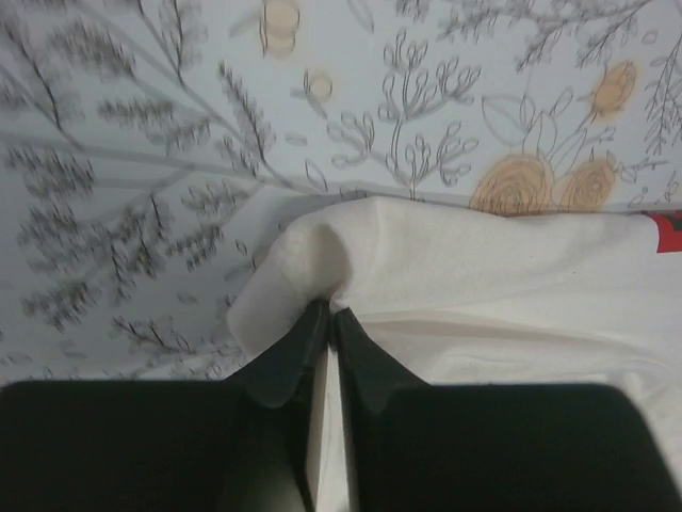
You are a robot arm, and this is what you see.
Point [108, 180] is at a depth of 10.9 centimetres.
Of the two, point [104, 66] and point [426, 226], the farther is point [426, 226].
Measured in 3D, the distance from point [438, 95] to point [187, 34] is 7.5 centimetres.
Measured from the camera, point [187, 34] is 10.1 centimetres away.
Of point [238, 137] and point [509, 482], the one with the larger depth is point [238, 137].
Point [438, 95] has a depth from the camera of 13.1 centimetres.
The vector from point [104, 66] to point [426, 226] has a length of 10.6 centimetres.
distance from point [238, 137] to point [509, 482] is roughly 10.7 centimetres
